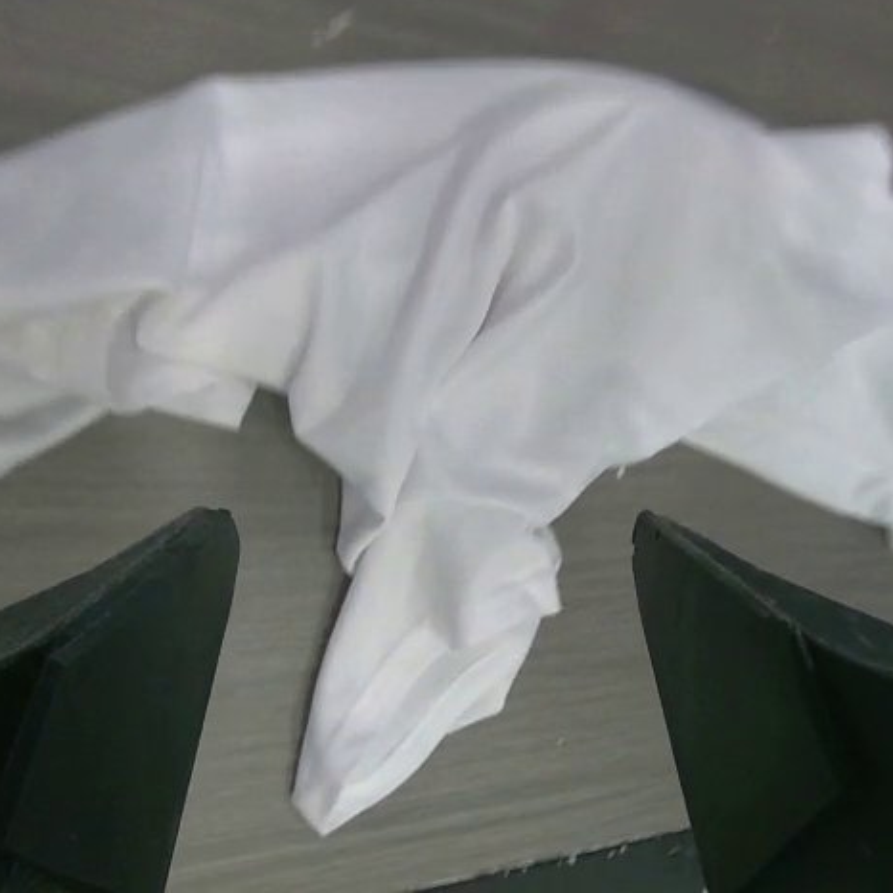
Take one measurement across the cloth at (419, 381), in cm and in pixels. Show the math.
True span ≈ 27.0 cm
Endpoints: (321, 74), (513, 676)
Span in the image = √((513 − 321)² + (676 − 74)²) = 632 px
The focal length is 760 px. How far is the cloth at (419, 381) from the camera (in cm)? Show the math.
Distance from the camera = focal length × true span ÷ span in the image = 760 × 27.0 ÷ 632 = 32.5 cm
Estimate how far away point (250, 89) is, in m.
0.295
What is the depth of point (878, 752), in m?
0.067
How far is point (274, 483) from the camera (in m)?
0.304
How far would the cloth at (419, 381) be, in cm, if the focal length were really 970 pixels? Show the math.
Distance from the camera = focal length × true span ÷ span in the image = 970 × 27.0 ÷ 632 = 41.4 cm
